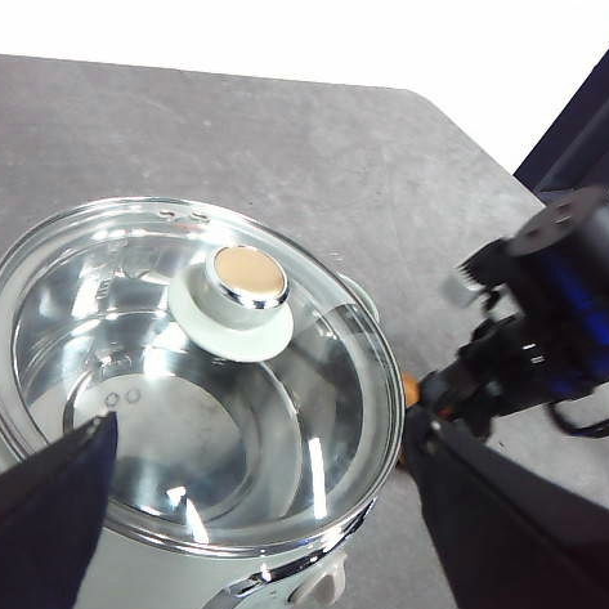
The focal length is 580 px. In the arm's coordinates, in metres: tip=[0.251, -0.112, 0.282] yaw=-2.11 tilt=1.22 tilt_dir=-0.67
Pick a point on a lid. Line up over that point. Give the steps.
Lid: at (254, 451)
Spot straight below the gripper: below the picture
Gap right in the picture ≈ 0.077 m
Gap up in the picture ≈ 0.161 m
Picture right, in the arm's axes = (cos(yaw), sin(yaw)) = (cos(-2.11), sin(-2.11)) = (-0.513, -0.858)
Picture up, in the arm's axes = (-sin(yaw), cos(yaw)) = (0.858, -0.513)
Move = gap right × picture right + gap up × picture up = 0.077 × (-0.513, -0.858) + 0.161 × (0.858, -0.513) = (0.099, -0.149) m
Goal = tip + move = (0.251, -0.112) + (0.099, -0.149) = (0.350, -0.261) m
Distance to move = √(0.099² + (-0.149)²) = 0.179 m
Lined up before the move (within 0.02 m)? 0.179 ≥ 0.02, so no
